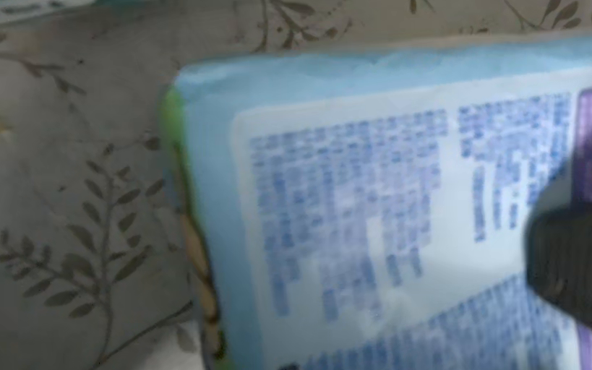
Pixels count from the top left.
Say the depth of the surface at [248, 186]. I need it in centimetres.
Approx. 7.1 cm
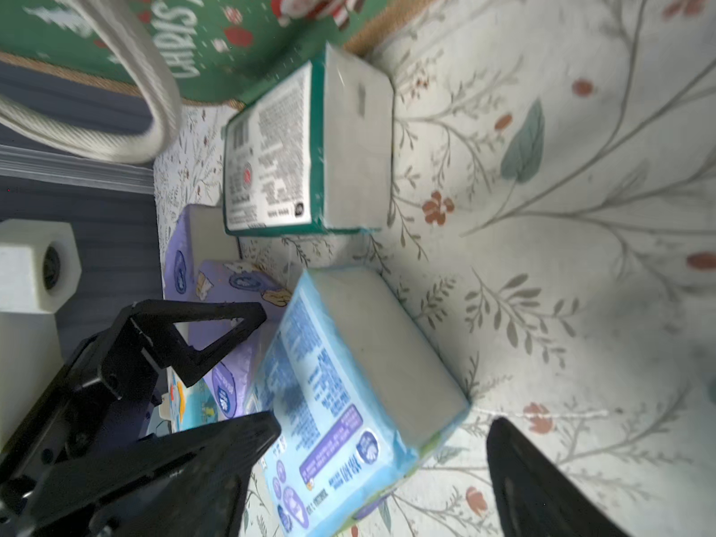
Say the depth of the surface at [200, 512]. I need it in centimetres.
Approx. 7.1 cm
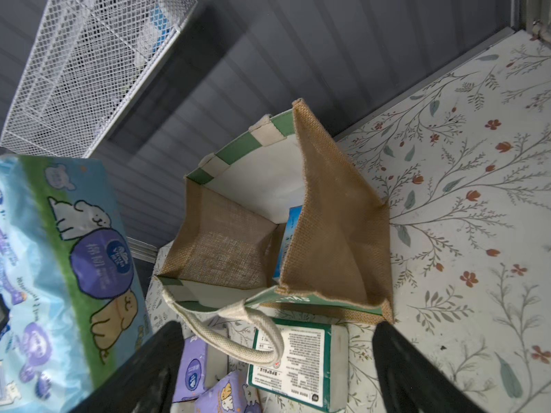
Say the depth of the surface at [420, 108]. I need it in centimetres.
Approx. 41.6 cm
